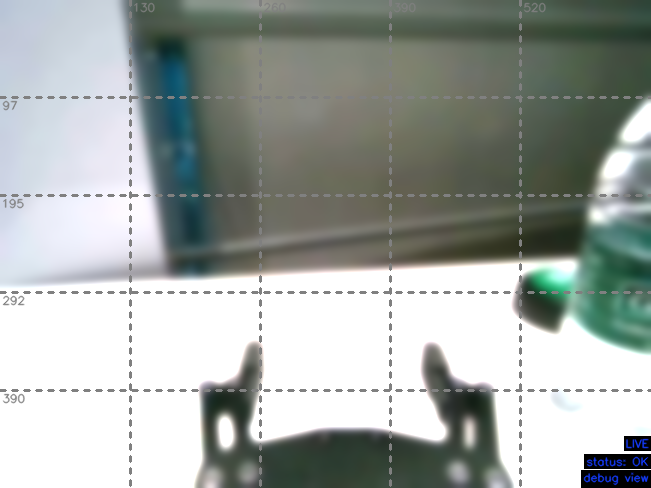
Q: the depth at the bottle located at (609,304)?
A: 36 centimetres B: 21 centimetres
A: B
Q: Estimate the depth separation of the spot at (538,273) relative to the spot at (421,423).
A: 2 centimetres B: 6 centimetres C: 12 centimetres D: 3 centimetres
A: C
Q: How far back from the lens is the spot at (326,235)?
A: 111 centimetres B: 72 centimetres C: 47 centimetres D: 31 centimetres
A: B
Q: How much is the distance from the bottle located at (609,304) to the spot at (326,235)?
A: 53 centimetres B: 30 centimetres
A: A
